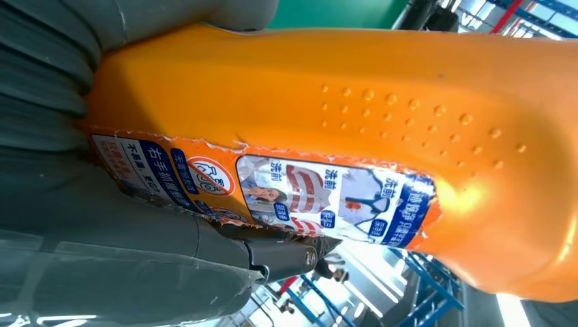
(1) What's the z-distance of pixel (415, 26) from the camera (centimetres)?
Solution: About 75.9 centimetres from the camera.
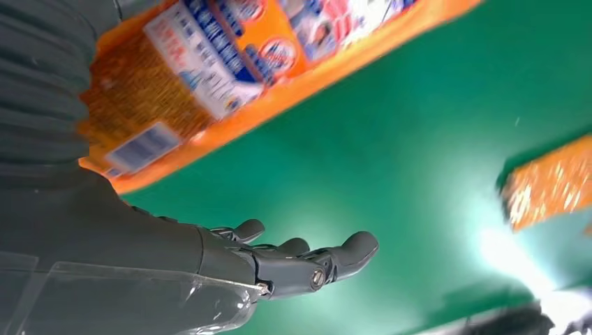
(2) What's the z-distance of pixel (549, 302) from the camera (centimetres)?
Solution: About 52.5 centimetres from the camera.
